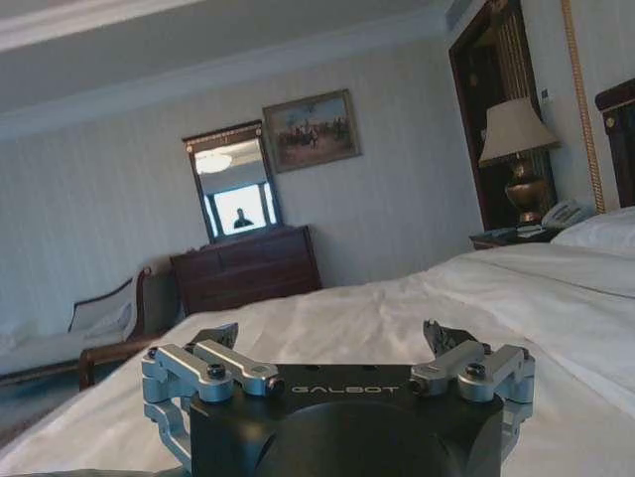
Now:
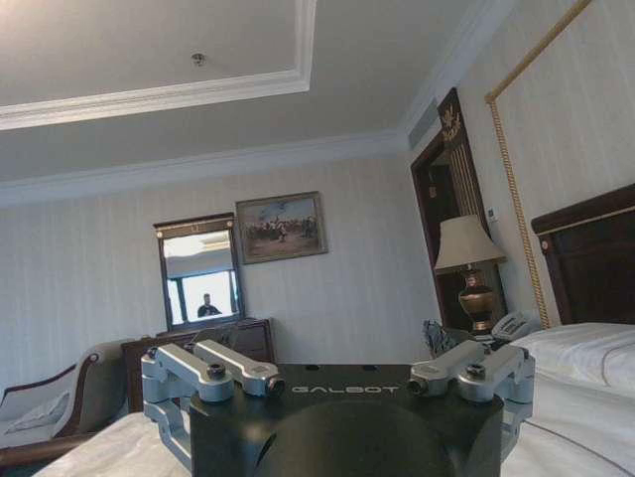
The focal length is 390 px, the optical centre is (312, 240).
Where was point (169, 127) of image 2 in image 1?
[184, 28]
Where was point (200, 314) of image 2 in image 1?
[237, 227]
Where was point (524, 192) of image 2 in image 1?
[588, 63]
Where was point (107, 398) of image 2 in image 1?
[165, 307]
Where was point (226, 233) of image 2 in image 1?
[256, 141]
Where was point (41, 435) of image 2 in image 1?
[114, 338]
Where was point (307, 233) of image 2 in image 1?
[338, 135]
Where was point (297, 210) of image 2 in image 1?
[326, 111]
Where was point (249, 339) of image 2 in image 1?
[289, 245]
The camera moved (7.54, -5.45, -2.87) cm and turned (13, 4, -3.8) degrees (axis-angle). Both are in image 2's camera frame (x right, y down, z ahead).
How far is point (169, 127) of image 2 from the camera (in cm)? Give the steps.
Match in image 1: (184, 28)
Lens distortion: small
Without the rotation = (184, 28) rotated by (-13, -4, 3.8) degrees = (177, 120)
Shift in x = 177 - 169 = 8 px, too small to triangulate
Estimated depth ~ 311.2 cm
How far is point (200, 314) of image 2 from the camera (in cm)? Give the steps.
Match in image 1: (237, 227)
Lens distortion: small
Without the rotation = (237, 227) rotated by (-13, -4, 3.8) degrees = (205, 311)
Shift in x = 205 - 200 = 5 px, too small to triangulate
Estimated depth ~ 352.9 cm
